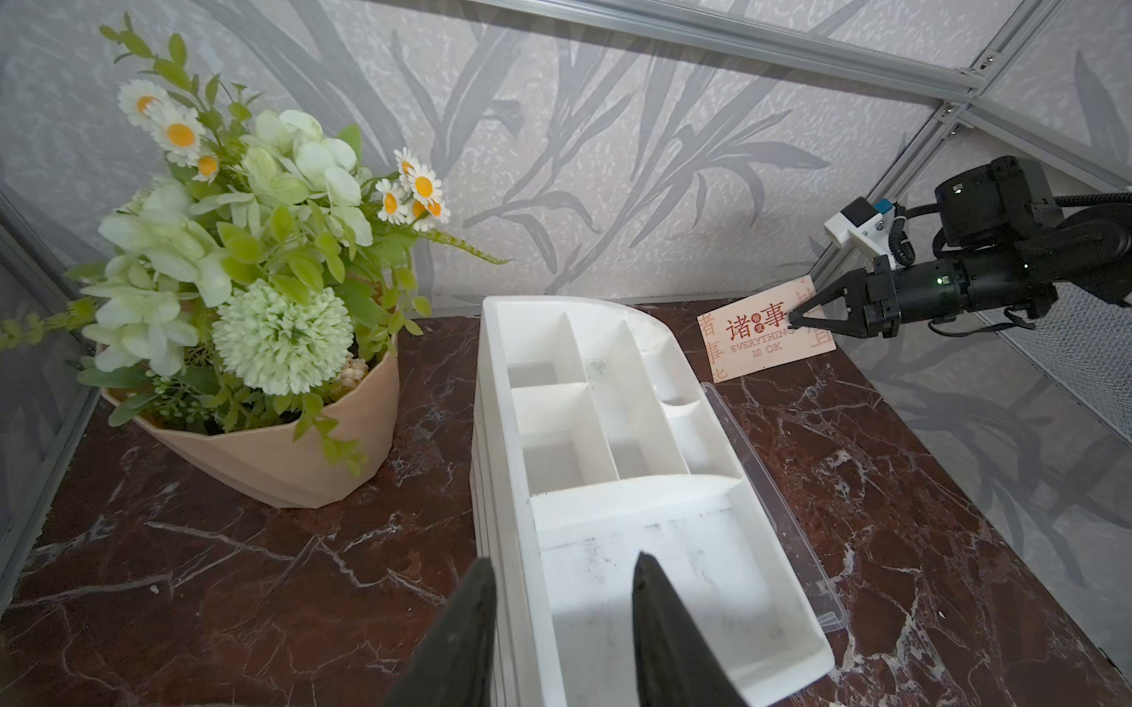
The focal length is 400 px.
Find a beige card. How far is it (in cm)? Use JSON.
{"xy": [752, 340], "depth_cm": 51.9}
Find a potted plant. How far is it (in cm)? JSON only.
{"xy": [249, 303], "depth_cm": 20.2}
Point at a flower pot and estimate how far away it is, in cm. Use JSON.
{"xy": [277, 469], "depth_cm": 30.9}
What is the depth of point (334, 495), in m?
0.399
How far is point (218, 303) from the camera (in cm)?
20.2
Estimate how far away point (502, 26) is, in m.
0.407
